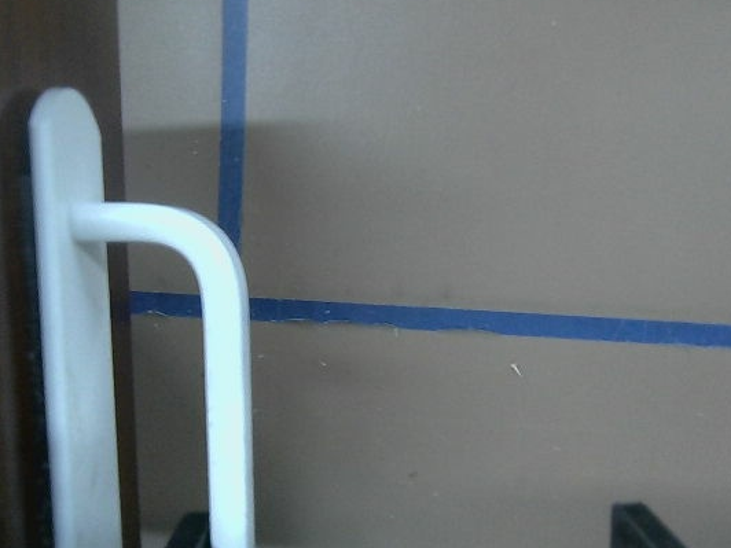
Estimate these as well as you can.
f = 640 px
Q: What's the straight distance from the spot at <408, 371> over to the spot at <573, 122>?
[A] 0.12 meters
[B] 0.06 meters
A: [A] 0.12 meters
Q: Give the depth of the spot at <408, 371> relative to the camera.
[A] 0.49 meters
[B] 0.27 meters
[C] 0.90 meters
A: [B] 0.27 meters
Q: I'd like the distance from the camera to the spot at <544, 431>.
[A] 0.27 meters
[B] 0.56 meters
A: [A] 0.27 meters
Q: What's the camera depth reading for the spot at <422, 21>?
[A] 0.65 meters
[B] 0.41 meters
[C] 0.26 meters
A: [C] 0.26 meters
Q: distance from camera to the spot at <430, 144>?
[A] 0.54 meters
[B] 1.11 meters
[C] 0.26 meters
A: [C] 0.26 meters
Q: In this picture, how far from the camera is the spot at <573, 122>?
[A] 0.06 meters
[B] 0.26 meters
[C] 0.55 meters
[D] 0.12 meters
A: [B] 0.26 meters
